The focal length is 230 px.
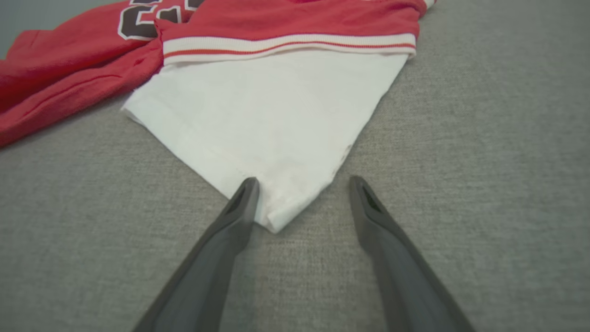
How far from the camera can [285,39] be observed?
0.16 metres

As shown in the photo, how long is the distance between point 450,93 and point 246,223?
0.12 meters

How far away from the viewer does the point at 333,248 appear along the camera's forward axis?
8.4 centimetres

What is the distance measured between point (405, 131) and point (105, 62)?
212mm

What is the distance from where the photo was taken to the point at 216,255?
69mm

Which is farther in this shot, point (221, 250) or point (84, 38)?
point (84, 38)

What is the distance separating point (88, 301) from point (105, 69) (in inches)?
5.92

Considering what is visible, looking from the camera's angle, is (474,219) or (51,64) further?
(51,64)

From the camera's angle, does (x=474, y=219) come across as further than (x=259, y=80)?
No

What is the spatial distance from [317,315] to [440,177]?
0.07 meters

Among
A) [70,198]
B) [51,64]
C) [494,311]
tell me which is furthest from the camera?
[51,64]

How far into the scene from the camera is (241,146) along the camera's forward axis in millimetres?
115

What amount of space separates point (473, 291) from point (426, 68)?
115 millimetres

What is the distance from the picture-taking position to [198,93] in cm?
13.6

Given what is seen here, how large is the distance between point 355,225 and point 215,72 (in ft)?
0.42

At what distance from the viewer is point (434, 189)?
0.09 metres

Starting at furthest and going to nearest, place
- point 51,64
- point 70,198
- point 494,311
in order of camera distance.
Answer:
1. point 51,64
2. point 70,198
3. point 494,311

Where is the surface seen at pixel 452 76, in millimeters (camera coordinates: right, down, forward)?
(89, -49, 124)

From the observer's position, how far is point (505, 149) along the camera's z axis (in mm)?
96

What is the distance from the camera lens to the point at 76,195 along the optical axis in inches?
4.42

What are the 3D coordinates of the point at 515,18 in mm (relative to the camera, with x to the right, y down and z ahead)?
(160, -106, 154)

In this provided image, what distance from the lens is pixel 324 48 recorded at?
0.493 feet

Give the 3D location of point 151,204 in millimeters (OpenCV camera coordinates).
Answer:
(-66, 18, 104)
